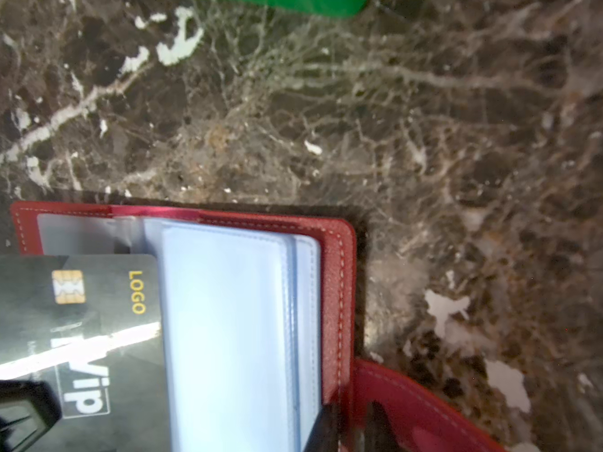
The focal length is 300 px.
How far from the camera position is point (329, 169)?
0.09 meters

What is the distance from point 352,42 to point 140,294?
0.10 m

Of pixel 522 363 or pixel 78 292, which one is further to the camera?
pixel 78 292

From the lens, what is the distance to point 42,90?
0.510ft

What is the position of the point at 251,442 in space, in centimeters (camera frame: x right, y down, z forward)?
(-1.6, 6.9, 10.3)

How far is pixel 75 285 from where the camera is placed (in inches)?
4.56

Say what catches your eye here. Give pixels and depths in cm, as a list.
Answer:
- pale blue pockets (223, 340): 10.3 cm
- black VIP card (73, 331): 11.7 cm
- card holder (338, 284): 8.7 cm

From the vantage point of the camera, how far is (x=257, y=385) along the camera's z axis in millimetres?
98

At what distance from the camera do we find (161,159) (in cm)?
12.5

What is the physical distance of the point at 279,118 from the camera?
0.10 metres

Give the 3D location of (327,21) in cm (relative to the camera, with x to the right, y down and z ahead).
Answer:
(0.8, -5.3, 8.8)

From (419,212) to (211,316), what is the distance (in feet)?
0.24

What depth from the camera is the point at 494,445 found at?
0.07 meters

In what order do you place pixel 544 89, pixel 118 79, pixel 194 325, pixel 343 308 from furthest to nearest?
pixel 118 79
pixel 194 325
pixel 343 308
pixel 544 89

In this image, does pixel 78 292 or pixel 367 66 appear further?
pixel 78 292

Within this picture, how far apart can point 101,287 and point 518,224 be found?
5.22 inches

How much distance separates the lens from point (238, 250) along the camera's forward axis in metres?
0.10
